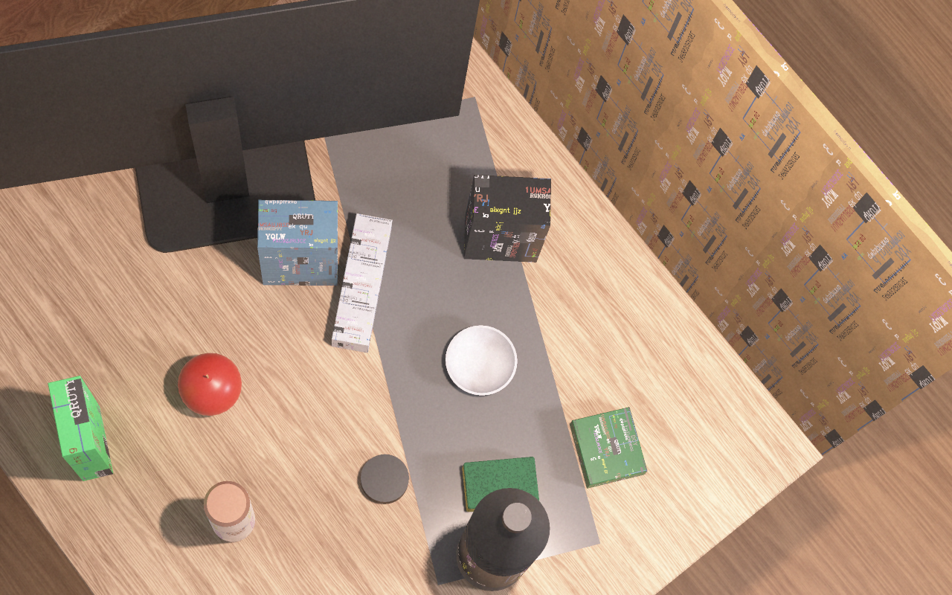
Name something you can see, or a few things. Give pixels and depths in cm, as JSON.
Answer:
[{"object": "box", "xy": [298, 242], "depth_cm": 200.5}]

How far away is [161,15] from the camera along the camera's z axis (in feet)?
7.766

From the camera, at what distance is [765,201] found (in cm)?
219.5

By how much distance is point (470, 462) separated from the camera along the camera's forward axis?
2.081m

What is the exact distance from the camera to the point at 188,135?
2.008m

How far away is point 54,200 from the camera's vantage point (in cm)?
216.2

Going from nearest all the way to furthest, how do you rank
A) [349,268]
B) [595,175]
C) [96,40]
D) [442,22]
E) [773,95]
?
[96,40]
[442,22]
[773,95]
[349,268]
[595,175]

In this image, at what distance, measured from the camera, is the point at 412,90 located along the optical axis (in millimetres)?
2013

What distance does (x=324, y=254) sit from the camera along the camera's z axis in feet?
6.667

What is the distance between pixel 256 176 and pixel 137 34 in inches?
18.70

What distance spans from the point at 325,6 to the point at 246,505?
583 mm

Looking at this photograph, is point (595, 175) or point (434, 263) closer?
point (434, 263)

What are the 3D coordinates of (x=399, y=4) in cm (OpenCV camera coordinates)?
(-8.0, -30.9, 178.0)

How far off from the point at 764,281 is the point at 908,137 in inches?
34.22

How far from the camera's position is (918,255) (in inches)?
76.36

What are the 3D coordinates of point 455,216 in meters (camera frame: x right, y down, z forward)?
(-0.027, -0.105, 2.197)

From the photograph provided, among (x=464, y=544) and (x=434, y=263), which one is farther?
(x=434, y=263)

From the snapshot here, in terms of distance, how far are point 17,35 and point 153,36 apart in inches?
18.89
